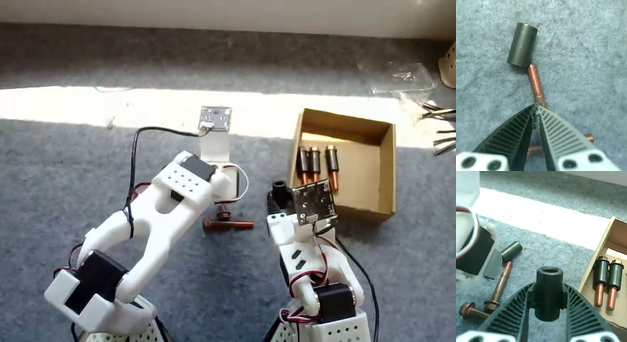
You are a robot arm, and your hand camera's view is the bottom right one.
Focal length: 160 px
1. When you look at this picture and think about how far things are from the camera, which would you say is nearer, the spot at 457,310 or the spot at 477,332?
spot at 477,332
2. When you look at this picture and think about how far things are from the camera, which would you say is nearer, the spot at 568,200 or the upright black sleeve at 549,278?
upright black sleeve at 549,278
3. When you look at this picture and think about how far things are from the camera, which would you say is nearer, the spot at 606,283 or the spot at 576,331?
spot at 576,331
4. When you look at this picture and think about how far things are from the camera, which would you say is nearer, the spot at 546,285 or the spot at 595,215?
spot at 546,285
